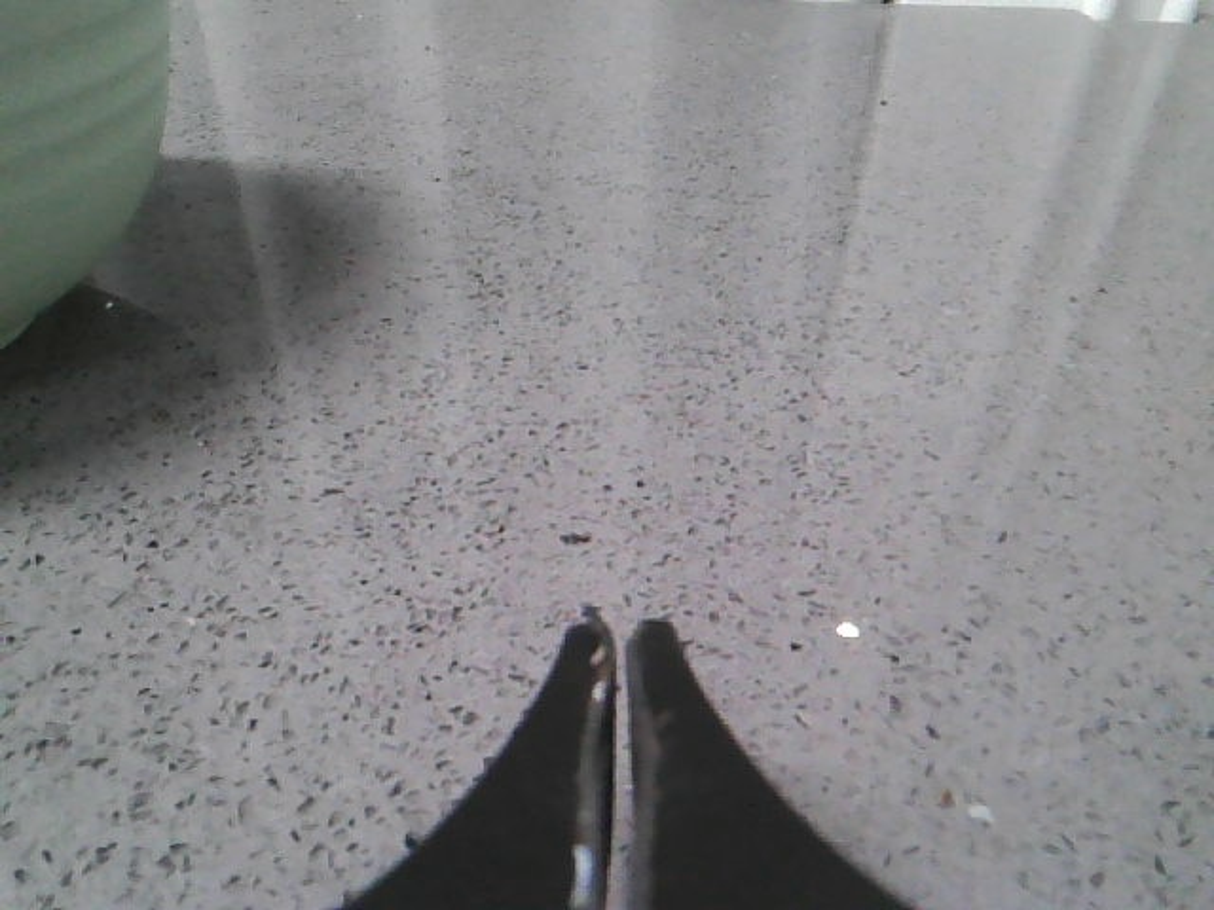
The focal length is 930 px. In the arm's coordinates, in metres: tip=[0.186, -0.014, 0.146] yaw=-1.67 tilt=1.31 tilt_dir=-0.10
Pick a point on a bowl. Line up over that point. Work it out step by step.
Bowl: pixel (67, 154)
Where the gripper would land: (621, 850)
Offset right in the image ≈ -0.110 m
Offset up in the image ≈ 0.116 m
Image right, in the arm's axes = (cos(yaw), sin(yaw)) = (cos(-1.67), sin(-1.67)) = (-0.099, -0.995)
Image up, in the arm's axes = (-sin(yaw), cos(yaw)) = (0.995, -0.099)
Move = offset right · image right + offset up · image up = -0.110 · (-0.099, -0.995) + 0.116 · (0.995, -0.099) = (0.126, 0.098) m
Target = tip + move = (0.186, -0.014) + (0.126, 0.098) = (0.312, 0.084) m
Distance to move = √(0.126² + 0.098²) = 0.160 m
Lined up to begin with (within 0.02 m)? 0.160 ≥ 0.02, so no
